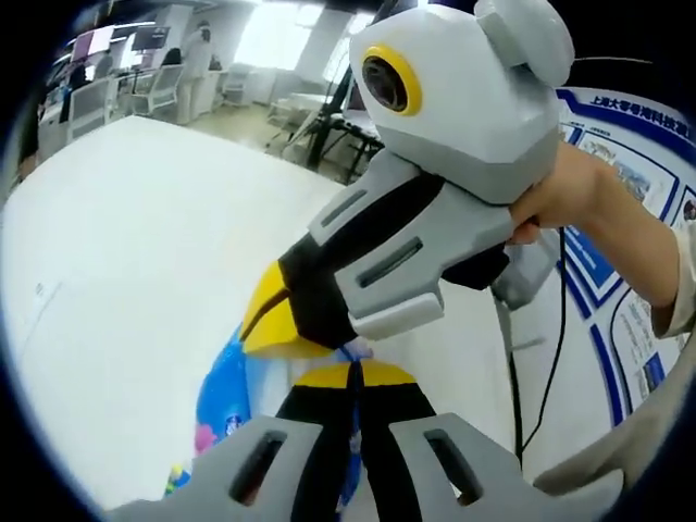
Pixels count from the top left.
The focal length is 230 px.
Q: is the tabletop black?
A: no, the tabletop is white.
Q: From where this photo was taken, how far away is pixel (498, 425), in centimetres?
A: In this image, the depth of pixel (498, 425) is roughly 18.1 centimetres.
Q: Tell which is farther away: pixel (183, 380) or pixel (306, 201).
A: Seen from the camera, of pixel (183, 380) and pixel (306, 201) the further one is pixel (306, 201).
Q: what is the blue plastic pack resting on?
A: the blue plastic pack is on the white table.
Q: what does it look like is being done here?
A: handling a soft pack with two grippers
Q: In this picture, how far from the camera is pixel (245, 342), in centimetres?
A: The camera sees pixel (245, 342) at a depth of 10.1 centimetres.
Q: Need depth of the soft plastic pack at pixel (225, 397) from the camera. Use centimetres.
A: The camera's distance to the soft plastic pack at pixel (225, 397) comes out to 9.1 centimetres.
